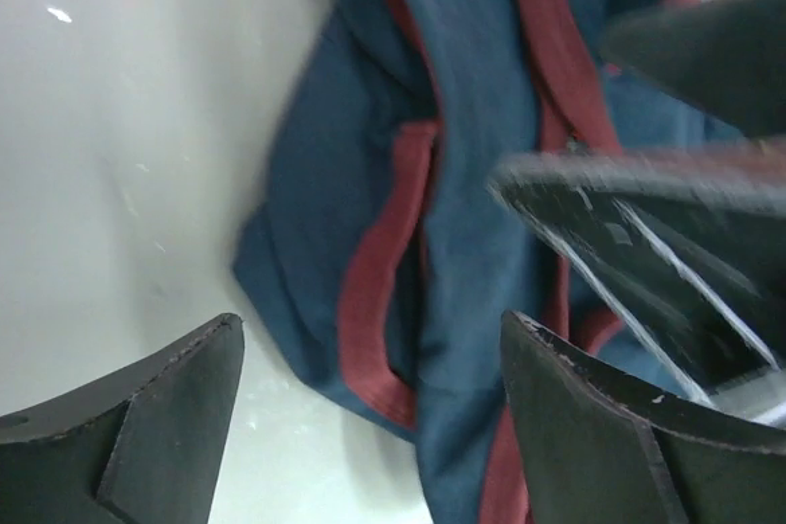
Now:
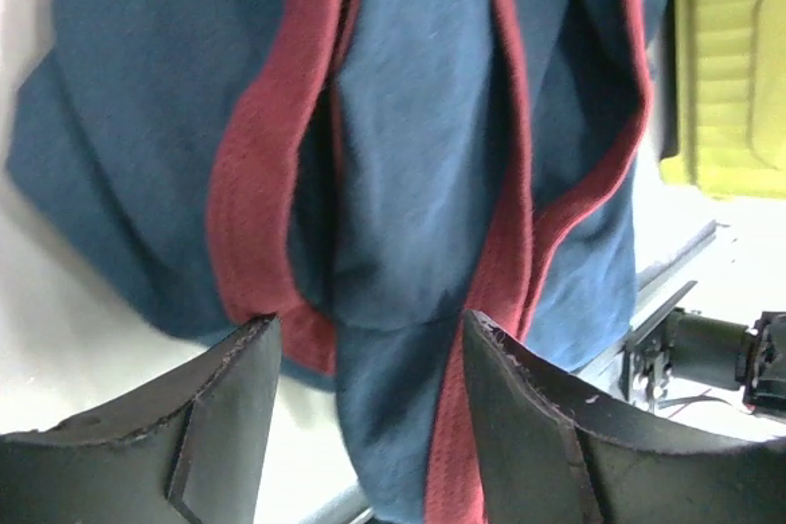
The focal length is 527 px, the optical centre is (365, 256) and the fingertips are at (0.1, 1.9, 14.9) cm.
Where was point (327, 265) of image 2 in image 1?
[415, 345]
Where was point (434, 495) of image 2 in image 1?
out of view
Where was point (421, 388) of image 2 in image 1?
[479, 442]
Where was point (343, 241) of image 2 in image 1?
[425, 327]
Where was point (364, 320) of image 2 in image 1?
[437, 382]
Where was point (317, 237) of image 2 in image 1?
[410, 324]
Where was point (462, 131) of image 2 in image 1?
[516, 255]
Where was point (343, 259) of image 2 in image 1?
[425, 340]
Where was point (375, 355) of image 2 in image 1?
[444, 409]
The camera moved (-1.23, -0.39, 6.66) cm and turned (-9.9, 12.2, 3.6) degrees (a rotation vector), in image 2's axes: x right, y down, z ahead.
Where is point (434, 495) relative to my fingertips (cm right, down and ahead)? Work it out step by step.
Same point in image 1: out of view, so can't triangulate
Depth ≈ 15.8 cm
Right of the camera = (x − centre x) × depth ÷ focal length = (434 − 365) × 15.8 ÷ 527 = 2.1 cm
Down from the camera = (y − centre y) × depth ÷ focal length = (495 − 256) × 15.8 ÷ 527 = 7.2 cm
From the fingertips = (right, down, depth) − fingertips = (2.1, 7.2, 15.8) − (0.1, 1.9, 14.9) = (2.0, 5.3, 0.9) cm
If I closed now, would that point be between the fingertips? no
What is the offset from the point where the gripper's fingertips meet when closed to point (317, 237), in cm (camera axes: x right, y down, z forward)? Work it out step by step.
Same point in image 1: (410, 324)
Lens distortion: small, but the shift is too small to rely on once the turn is undone
Depth ≈ 14.0 cm
Right of the camera = (x − centre x) × depth ÷ focal length = (317 − 365) × 14.0 ÷ 527 = -1.3 cm
Down from the camera = (y − centre y) × depth ÷ focal length = (237 − 256) × 14.0 ÷ 527 = -0.5 cm
From the fingertips = (right, down, depth) − fingertips = (-1.3, -0.5, 14.0) − (0.1, 1.9, 14.9) = (-1.4, -2.4, -0.9) cm
If I closed now, would that point be between the fingertips? no
